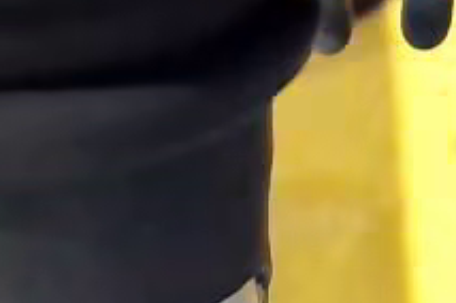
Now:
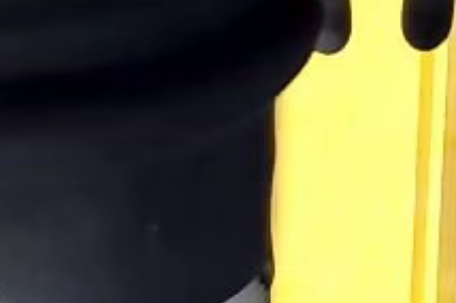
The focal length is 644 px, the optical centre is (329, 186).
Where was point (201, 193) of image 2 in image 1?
on the gripper
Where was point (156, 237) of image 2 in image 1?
on the gripper
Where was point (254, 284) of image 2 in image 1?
on the gripper
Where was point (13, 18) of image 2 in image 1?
on the gripper
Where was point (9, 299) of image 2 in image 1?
on the gripper
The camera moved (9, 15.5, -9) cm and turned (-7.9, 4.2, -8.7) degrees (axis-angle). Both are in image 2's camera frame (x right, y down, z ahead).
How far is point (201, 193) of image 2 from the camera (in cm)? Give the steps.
In image 1: it moves with the camera, so can't triangulate
Depth by eye ~ 6.9 cm
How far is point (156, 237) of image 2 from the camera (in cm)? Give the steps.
In image 1: it moves with the camera, so can't triangulate
Depth by eye ~ 6.8 cm
